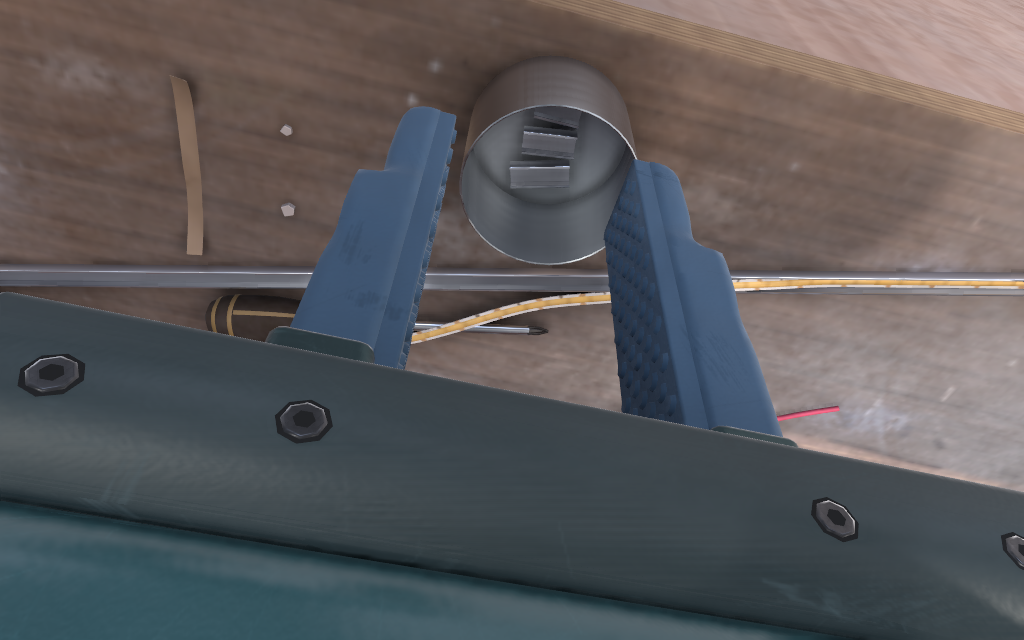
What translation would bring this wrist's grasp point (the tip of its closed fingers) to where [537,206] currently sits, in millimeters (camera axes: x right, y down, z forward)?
(9, -30, 220)

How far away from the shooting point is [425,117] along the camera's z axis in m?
0.135

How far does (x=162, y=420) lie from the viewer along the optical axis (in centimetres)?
5.7

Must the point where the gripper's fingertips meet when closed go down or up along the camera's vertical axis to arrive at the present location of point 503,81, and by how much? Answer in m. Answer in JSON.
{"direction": "up", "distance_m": 0.078}

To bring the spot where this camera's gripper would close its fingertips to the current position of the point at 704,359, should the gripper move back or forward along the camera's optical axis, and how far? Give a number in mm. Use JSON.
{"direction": "back", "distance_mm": 50}

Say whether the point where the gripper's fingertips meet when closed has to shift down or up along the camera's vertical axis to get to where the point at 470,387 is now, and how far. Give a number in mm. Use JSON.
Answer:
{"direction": "down", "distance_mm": 37}

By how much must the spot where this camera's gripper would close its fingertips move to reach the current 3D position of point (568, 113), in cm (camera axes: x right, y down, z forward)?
(2.2, -6.9, 18.4)

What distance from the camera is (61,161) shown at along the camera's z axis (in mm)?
367

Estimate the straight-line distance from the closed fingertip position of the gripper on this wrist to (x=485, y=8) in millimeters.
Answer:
193

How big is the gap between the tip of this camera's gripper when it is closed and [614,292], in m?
0.033

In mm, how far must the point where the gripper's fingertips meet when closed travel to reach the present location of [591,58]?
197

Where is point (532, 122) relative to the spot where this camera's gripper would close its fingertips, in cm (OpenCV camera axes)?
(0.5, -6.7, 19.2)

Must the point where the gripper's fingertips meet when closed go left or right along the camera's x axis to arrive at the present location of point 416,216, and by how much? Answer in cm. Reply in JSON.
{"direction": "left", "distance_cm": 2.0}

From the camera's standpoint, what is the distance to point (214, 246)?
1.309 feet

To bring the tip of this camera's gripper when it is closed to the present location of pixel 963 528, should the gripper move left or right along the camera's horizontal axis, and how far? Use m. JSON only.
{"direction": "right", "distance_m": 0.040}

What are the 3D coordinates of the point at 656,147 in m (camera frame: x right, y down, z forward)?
(0.073, -0.087, 0.349)

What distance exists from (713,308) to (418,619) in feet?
0.249

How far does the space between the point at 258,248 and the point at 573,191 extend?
184 mm

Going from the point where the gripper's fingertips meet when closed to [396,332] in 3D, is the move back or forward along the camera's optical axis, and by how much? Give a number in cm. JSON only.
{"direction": "back", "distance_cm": 6.0}

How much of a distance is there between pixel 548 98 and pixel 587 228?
78 mm
